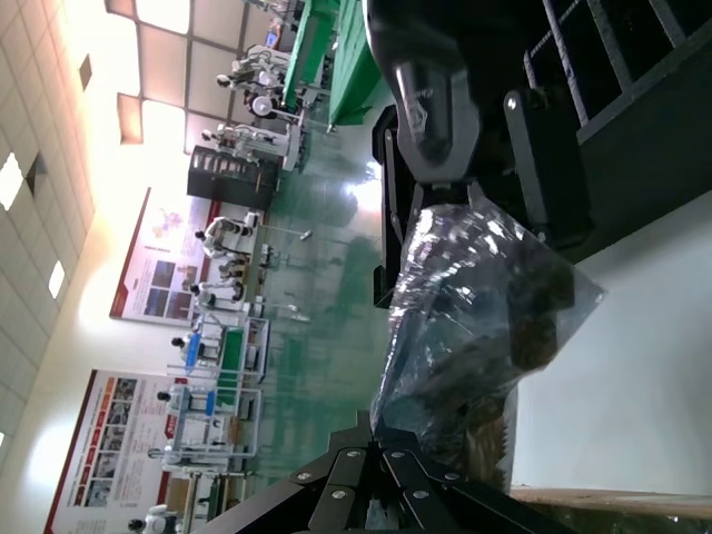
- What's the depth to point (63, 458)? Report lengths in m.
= 6.18
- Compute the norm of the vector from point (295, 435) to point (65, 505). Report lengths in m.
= 4.19
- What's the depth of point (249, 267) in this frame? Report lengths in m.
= 4.71
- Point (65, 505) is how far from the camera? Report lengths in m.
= 6.02
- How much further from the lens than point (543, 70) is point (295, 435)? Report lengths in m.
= 3.88
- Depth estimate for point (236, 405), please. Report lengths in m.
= 6.18
